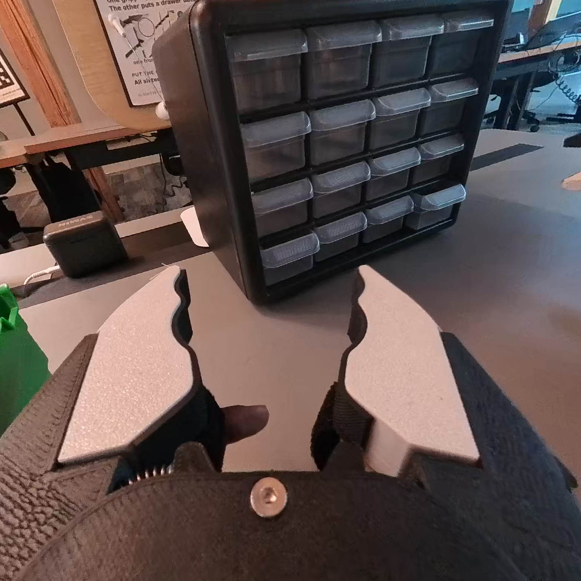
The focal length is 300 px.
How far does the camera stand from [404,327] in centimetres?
9.3

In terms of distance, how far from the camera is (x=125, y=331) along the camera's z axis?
8.6 centimetres

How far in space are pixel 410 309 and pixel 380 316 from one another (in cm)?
1.2

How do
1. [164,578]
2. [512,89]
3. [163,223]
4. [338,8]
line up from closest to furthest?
1. [164,578]
2. [338,8]
3. [163,223]
4. [512,89]

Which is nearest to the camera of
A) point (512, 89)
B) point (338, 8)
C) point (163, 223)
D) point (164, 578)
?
point (164, 578)

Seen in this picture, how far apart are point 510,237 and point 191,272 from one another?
1.183 ft

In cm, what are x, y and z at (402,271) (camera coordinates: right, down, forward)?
(11.2, -1.9, 31.6)

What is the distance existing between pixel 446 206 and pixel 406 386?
0.30m

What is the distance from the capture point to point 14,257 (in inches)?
16.56

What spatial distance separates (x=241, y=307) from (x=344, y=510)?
25.0 cm

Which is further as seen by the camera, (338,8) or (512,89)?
(512,89)

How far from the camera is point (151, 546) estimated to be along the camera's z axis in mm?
43

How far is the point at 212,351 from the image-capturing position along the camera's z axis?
0.810 feet

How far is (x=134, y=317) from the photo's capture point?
0.09 meters

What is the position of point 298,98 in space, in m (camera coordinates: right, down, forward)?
(0.005, -0.137, 0.215)

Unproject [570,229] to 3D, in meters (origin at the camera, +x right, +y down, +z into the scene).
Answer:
(0.304, -0.067, 0.353)

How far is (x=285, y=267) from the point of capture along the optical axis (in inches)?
10.80

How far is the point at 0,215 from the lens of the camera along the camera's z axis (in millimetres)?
1656

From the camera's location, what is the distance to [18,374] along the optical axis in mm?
134

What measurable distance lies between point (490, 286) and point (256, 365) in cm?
22.0

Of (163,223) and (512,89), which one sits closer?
(163,223)
